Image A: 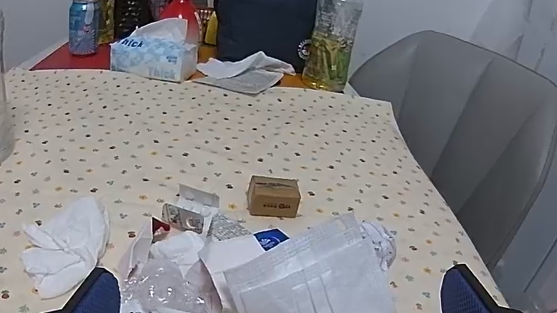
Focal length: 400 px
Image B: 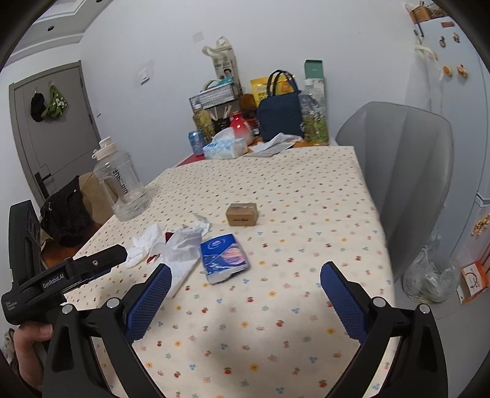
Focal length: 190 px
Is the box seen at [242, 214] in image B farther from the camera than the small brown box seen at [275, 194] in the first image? Nope.
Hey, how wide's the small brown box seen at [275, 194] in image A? About 5.1 centimeters.
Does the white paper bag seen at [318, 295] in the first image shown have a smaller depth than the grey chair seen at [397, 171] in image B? Yep.
